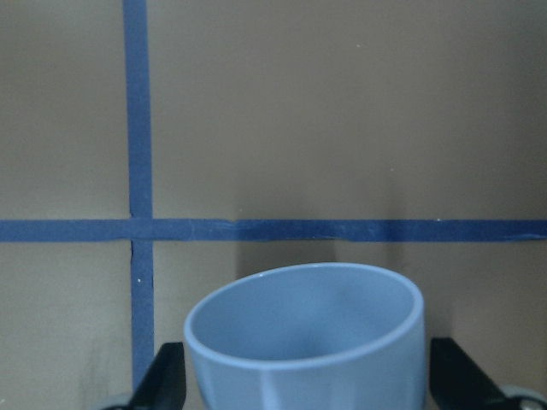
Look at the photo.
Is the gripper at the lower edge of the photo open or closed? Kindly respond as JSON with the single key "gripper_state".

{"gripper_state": "open"}

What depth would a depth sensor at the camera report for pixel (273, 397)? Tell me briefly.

Measured from the camera, pixel (273, 397) is 12.4 centimetres away.

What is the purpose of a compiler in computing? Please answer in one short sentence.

A compiler translates source code written in a programming language into another form, typically machine code, that a computer can execute.

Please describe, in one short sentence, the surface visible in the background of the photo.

The surface is plain and greyish-brown, with crossing strips of tape on it.

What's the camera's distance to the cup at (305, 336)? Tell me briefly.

In this image, the depth of the cup at (305, 336) is roughly 16.7 centimetres.

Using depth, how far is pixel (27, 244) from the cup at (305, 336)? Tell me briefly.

Measured point to point, pixel (27, 244) and the cup at (305, 336) are 12.9 centimetres apart.

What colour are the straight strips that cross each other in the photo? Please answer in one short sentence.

The crossing strips are dark blue.

